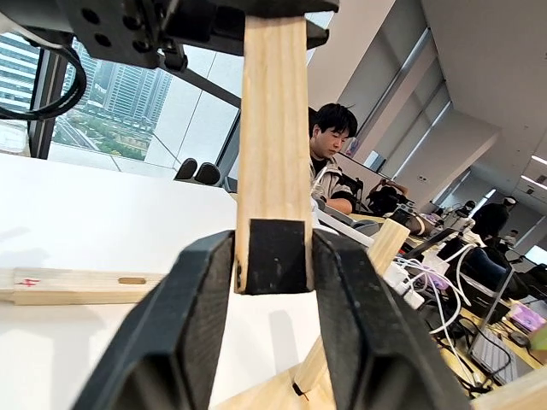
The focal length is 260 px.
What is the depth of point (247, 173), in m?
0.104
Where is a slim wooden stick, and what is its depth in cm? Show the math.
Location: (274, 149)
Endpoints: (239, 155), (308, 154)
Span in pixels = √((308 - 239)² + (155 - 154)²) = 69 px
Real span ≈ 2.9 cm
Distance = focal length × real span / span in pixels = 260 × 2.9 / 69 = 10.9 cm
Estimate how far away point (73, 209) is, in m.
0.395
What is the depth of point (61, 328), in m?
0.247
